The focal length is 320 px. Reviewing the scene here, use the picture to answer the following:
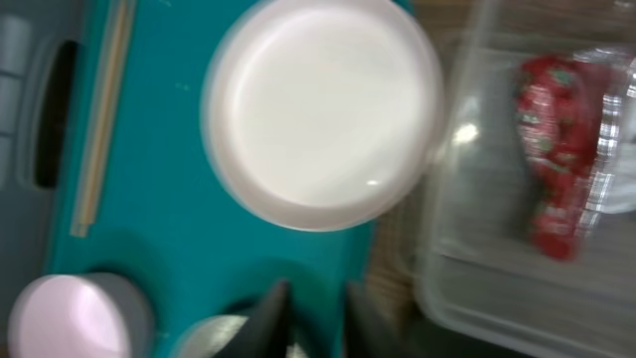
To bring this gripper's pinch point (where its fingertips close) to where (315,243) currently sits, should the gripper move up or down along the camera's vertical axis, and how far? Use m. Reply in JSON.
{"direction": "down", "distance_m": 0.021}

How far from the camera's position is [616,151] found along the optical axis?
0.19 m

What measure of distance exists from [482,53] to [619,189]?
0.12m

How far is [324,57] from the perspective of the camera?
259mm

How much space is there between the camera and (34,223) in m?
0.32

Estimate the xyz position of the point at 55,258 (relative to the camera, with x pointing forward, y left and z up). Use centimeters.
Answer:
(33.2, 27.1, -8.4)

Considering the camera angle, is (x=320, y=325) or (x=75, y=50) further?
(x=75, y=50)

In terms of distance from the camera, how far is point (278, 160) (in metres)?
0.27

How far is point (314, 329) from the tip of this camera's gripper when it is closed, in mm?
203

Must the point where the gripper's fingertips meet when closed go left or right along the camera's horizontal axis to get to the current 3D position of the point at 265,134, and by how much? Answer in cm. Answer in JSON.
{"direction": "left", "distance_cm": 4.2}

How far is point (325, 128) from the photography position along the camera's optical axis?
263 mm

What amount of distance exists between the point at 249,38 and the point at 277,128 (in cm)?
7.7

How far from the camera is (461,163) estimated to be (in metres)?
0.24

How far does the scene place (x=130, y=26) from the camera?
315 millimetres

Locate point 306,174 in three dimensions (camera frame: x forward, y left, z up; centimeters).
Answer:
(26.5, 0.7, 0.3)

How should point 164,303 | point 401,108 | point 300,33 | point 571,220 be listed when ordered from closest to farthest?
point 571,220, point 401,108, point 300,33, point 164,303

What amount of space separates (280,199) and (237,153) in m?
0.06

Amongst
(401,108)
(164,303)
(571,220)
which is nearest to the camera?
(571,220)

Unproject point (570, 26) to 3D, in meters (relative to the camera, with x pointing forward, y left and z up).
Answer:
(0.220, -0.176, 0.104)

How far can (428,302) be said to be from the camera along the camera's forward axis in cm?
25.1

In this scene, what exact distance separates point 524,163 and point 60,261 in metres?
0.44

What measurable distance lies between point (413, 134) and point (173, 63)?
0.759 feet

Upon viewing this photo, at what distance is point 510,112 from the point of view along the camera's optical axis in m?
0.23

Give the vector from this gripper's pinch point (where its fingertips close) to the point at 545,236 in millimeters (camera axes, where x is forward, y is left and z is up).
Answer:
(100, -140, -1)

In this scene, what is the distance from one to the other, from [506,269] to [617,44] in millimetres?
167

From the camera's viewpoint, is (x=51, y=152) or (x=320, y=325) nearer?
(x=320, y=325)
